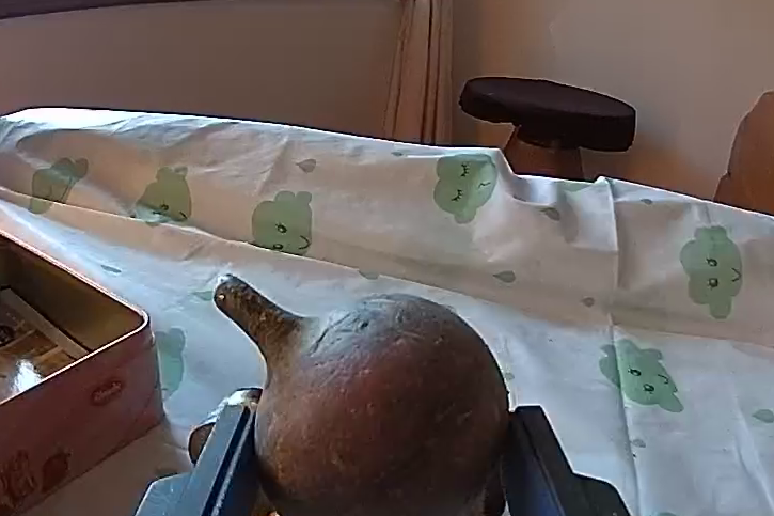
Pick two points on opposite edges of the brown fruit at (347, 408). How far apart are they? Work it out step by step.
Actual size ~ 4.1 cm
Edge pixels: (256, 432), (499, 369)
Size in the image = sqrt((499 - 256)**2 + (432 - 369)**2) = 251 px
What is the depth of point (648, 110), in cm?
227.2
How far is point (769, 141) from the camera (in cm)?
128.8
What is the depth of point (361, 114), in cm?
231.3
